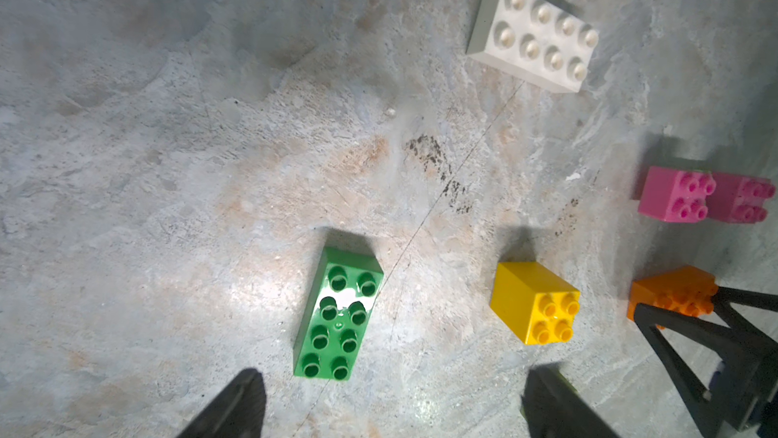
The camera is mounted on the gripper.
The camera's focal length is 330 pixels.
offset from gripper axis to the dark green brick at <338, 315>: 1.2 in to the left, then 1.8 in down
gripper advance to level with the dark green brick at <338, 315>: 2.7 in
